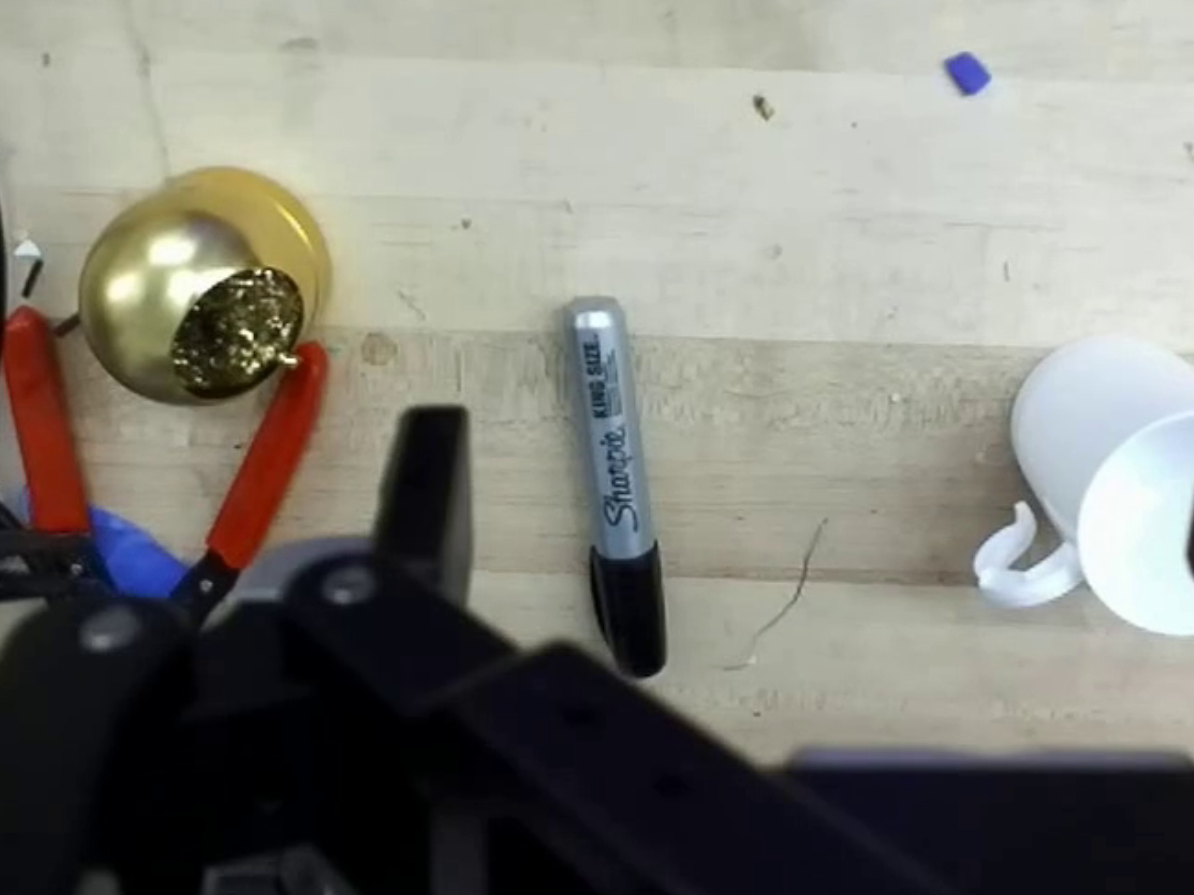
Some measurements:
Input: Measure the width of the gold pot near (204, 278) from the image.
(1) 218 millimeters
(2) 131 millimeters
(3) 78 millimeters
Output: 3
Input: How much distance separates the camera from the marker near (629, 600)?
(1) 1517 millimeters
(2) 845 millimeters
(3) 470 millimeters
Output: 3
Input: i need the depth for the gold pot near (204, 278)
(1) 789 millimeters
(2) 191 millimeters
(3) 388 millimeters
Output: 3
